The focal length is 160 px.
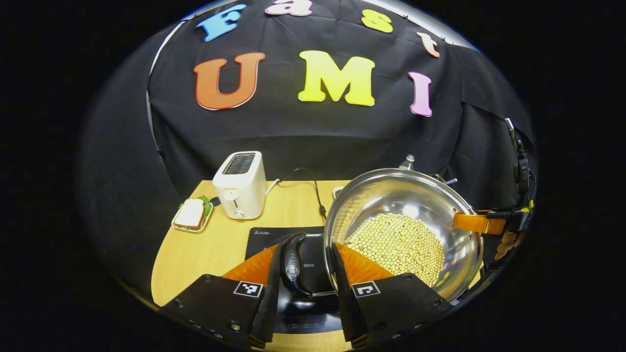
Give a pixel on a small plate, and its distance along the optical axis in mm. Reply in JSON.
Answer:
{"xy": [195, 230], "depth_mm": 349}

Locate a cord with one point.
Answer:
(318, 195)

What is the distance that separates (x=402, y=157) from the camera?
2.585 ft

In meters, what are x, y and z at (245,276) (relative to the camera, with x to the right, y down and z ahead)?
(-0.044, 0.073, 0.078)

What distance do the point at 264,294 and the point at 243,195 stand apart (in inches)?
13.92

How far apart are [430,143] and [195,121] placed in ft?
4.164

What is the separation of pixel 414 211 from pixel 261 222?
15.86 inches

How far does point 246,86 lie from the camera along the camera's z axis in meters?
0.480

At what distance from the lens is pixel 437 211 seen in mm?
212

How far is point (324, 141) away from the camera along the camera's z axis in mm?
680

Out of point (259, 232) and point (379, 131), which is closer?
point (259, 232)

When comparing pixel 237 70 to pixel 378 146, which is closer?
pixel 237 70

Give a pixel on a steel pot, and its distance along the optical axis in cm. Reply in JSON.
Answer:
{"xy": [391, 193], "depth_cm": 23.7}

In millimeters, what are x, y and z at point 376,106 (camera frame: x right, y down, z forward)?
(306, -387, 616)

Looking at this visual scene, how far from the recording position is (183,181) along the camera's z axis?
2.043 feet

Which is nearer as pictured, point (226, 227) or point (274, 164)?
point (226, 227)

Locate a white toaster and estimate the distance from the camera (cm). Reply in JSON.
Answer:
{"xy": [240, 185], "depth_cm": 36.0}

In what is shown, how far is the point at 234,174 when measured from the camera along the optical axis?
15.15 inches

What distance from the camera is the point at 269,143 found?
0.648 m

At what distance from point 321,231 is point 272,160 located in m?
0.450

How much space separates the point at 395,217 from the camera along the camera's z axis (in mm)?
234

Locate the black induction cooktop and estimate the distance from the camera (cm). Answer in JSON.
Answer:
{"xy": [266, 237], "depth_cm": 34.5}
